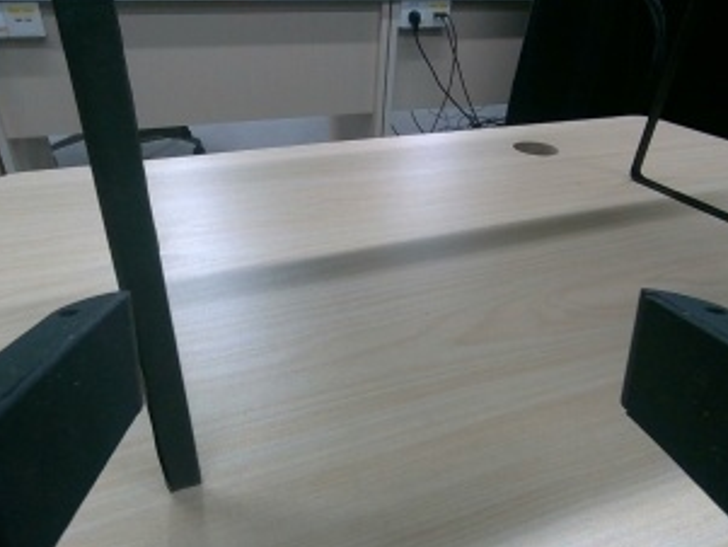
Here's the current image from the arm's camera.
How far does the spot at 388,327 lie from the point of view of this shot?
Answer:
The spot at 388,327 is at a depth of 25.9 centimetres.
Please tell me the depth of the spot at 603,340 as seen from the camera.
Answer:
The distance from the camera to the spot at 603,340 comes out to 25.9 centimetres.
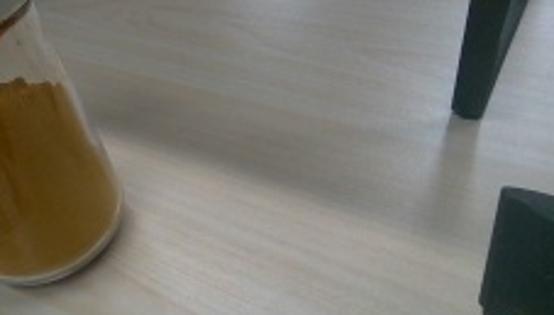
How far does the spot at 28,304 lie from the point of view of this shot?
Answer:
The spot at 28,304 is at a depth of 15.8 centimetres.
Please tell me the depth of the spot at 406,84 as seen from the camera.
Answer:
The distance from the camera to the spot at 406,84 comes out to 23.9 centimetres.
